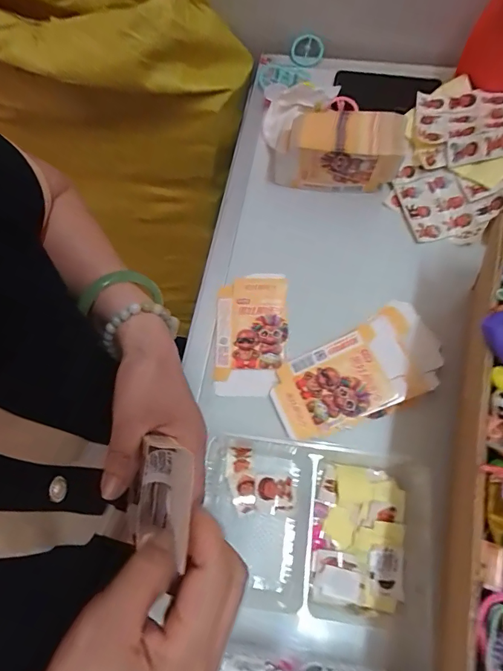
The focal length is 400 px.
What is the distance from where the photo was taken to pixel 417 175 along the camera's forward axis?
0.533 metres

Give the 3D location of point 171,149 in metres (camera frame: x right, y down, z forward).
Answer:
(-0.136, -0.319, 0.688)

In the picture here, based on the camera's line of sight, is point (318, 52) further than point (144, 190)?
No

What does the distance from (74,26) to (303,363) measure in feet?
1.758

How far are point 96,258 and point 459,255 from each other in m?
0.425

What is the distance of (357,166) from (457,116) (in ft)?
0.597

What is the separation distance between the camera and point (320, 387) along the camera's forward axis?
0.430m

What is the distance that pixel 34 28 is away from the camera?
529 mm

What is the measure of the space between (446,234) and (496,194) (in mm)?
71

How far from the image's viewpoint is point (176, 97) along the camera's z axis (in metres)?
0.608

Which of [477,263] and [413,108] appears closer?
[477,263]

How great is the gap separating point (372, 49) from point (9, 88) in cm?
57.4

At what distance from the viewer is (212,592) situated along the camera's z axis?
208 mm

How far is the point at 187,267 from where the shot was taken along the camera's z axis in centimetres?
86.6

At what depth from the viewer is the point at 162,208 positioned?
31.32 inches

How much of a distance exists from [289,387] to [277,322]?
0.079 meters

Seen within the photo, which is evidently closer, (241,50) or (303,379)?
(303,379)

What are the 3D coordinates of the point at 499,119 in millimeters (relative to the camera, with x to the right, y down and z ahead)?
(310, -270, 502)

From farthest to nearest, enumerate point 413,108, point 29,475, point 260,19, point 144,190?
point 144,190
point 260,19
point 413,108
point 29,475

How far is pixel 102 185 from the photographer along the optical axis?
0.779 meters

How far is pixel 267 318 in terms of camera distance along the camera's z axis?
469 mm

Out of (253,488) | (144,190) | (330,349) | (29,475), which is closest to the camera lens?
(29,475)

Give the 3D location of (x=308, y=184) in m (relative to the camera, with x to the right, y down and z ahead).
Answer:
(0.076, -0.200, 0.531)
